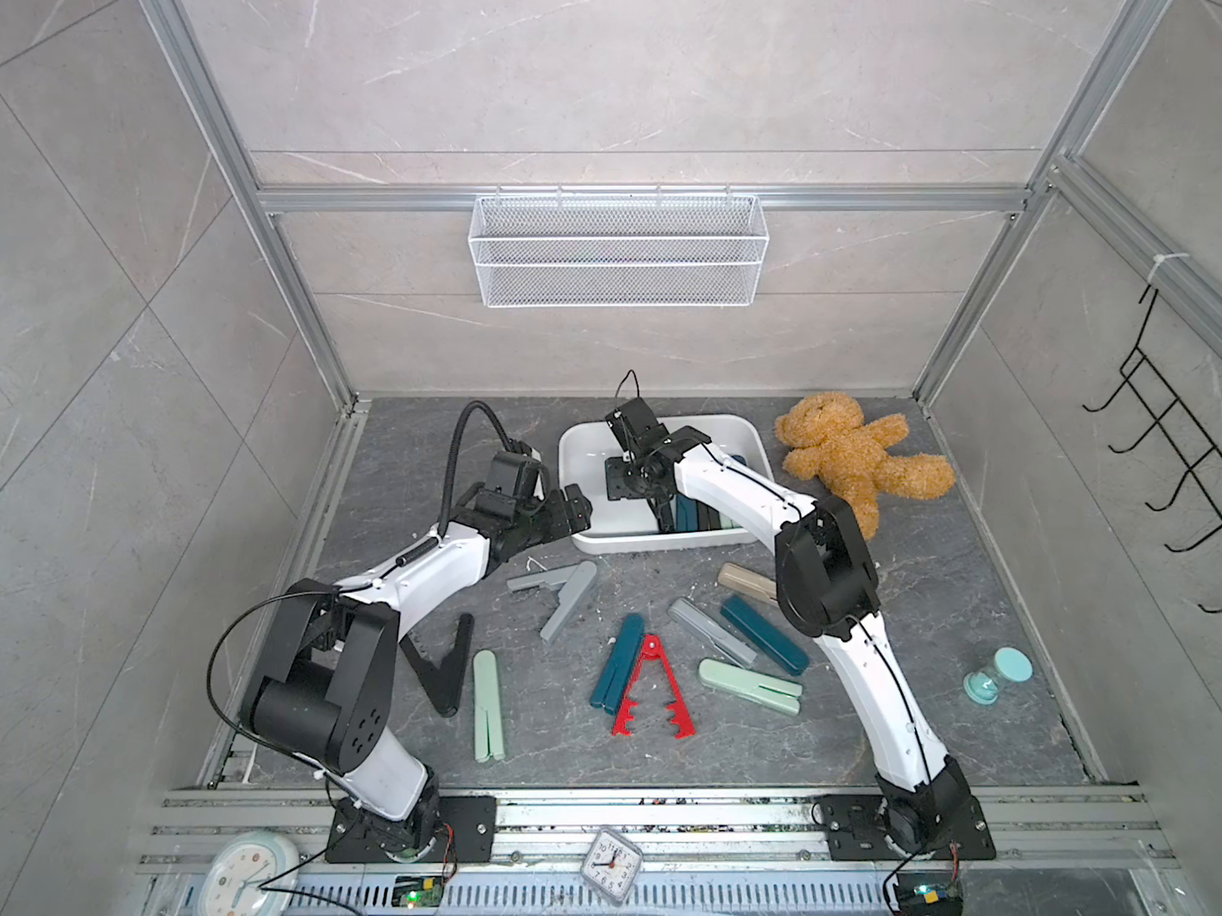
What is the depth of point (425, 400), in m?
1.23
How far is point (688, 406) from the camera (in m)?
1.22
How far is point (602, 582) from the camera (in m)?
0.97
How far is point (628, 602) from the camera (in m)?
0.95
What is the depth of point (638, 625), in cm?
90.5
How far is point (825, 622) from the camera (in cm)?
61.8
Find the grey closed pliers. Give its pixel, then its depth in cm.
(733, 648), 86.5 cm
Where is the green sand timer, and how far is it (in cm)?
(1009, 663), 79.3 cm
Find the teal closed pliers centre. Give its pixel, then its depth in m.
(620, 669), 0.858 m
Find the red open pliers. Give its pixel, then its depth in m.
(651, 649), 0.875 m
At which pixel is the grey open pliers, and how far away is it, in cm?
(577, 579), 95.3 cm
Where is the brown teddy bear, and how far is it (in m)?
(829, 437), 1.070 m
